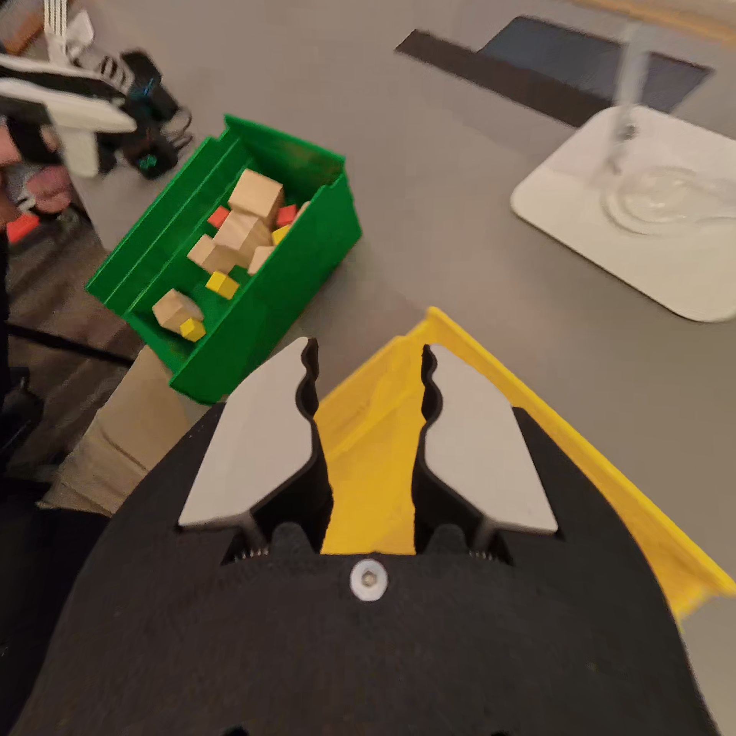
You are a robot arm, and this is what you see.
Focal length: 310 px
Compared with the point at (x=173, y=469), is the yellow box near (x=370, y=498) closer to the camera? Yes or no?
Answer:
No
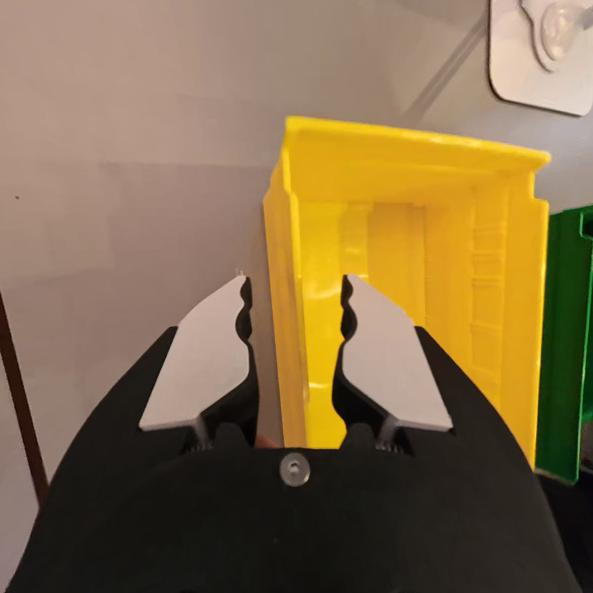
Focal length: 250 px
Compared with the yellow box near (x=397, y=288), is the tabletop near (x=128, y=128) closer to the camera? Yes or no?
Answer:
Yes
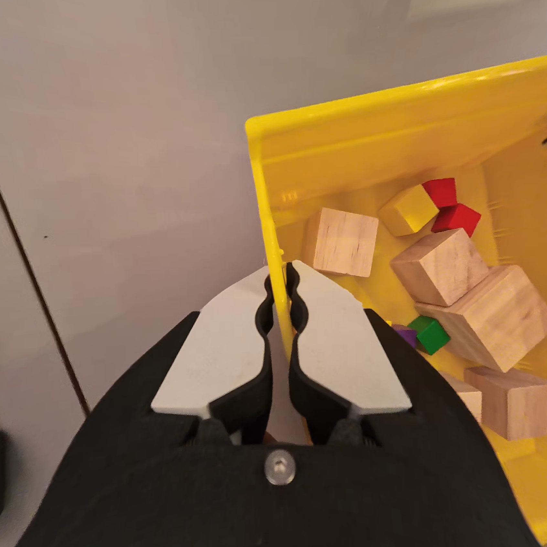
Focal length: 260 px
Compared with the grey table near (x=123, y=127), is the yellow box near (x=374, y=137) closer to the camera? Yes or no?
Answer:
Yes
